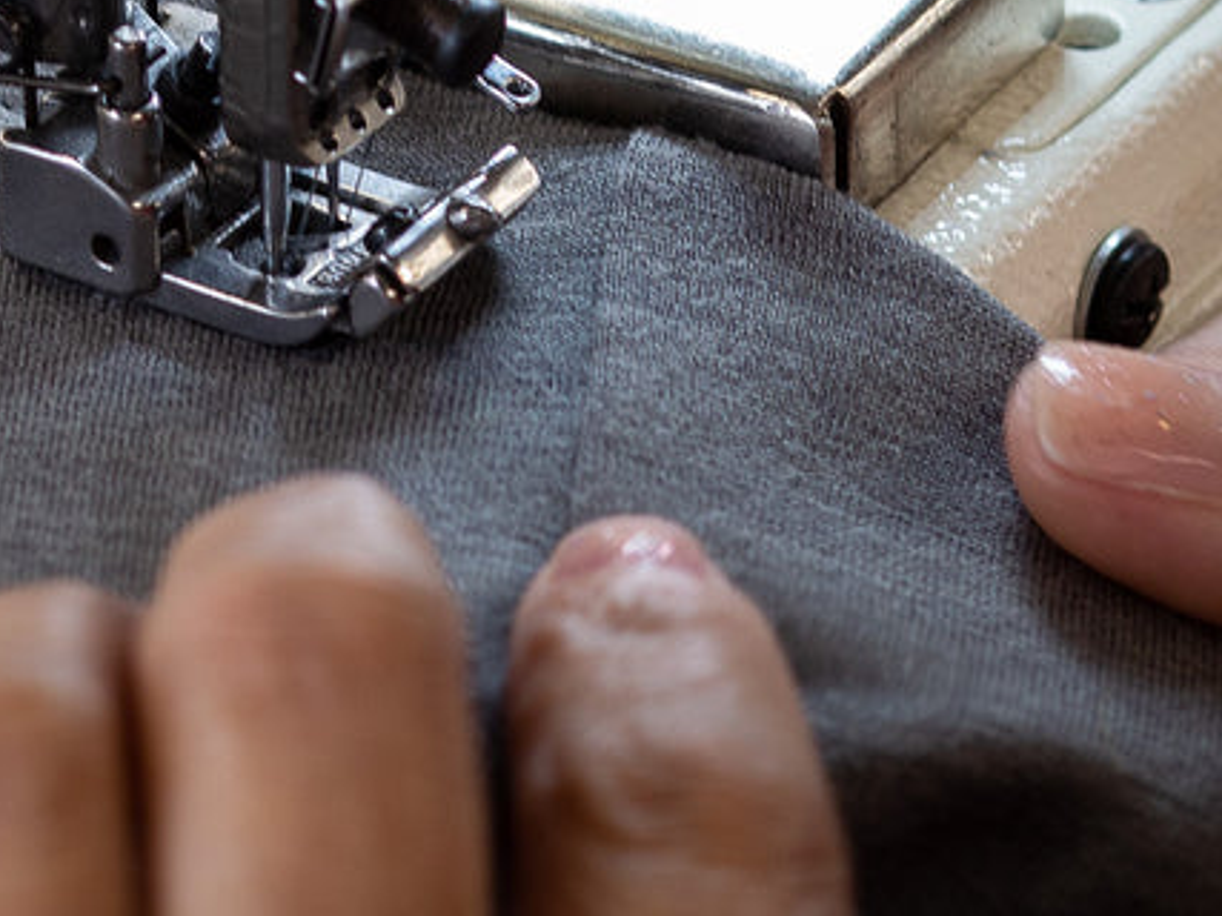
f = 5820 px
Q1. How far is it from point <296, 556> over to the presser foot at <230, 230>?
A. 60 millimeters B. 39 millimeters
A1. A

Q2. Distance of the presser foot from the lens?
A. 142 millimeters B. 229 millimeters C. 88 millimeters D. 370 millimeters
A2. D

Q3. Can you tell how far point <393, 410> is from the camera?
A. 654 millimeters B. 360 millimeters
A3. B

